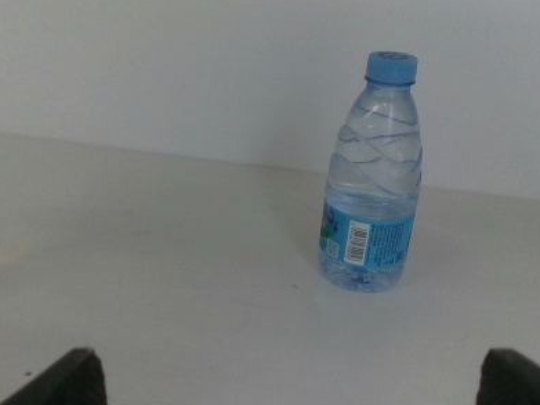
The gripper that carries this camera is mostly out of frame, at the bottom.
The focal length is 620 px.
Left or right of the gripper: the blue cap? Right, judging by the image.
Per the end effector's camera, does it need to go up or down to point at the blue cap? In the picture, up.
Verify: TCP axis passes within 0.049 m of the bottle at pixel (x=374, y=176). no
What is the forward (approach-axis) distance from the jaw tips to the blue cap? About 0.291 m.
How far forward must the end effector still travel before its fingertips come level with the bottle at pixel (x=374, y=176)? Close to 0.303 m.
